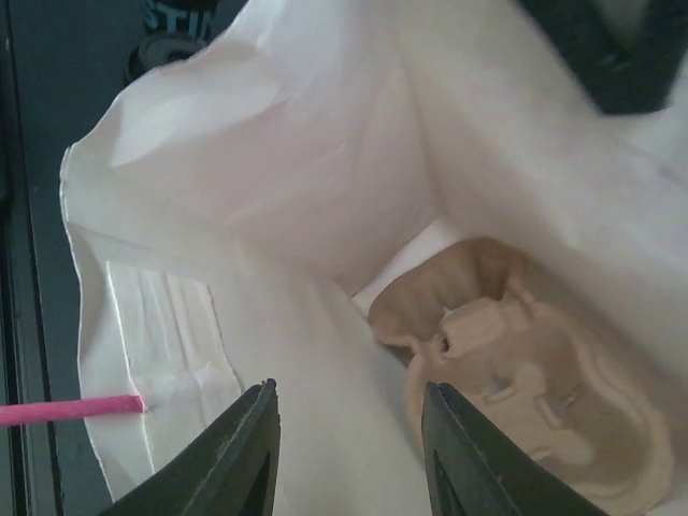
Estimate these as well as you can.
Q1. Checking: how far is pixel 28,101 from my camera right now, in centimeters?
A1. Roughly 34.8cm.

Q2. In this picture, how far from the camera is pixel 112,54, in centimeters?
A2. The camera is 40.6cm from pixel 112,54.

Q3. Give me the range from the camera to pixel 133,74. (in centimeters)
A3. Pixel 133,74 sits about 30.1cm away.

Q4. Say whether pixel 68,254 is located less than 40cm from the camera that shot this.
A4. Yes

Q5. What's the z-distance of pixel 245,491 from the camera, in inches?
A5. Roughly 2.6in.

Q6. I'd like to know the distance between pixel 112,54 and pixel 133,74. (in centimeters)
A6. Roughly 14.4cm.

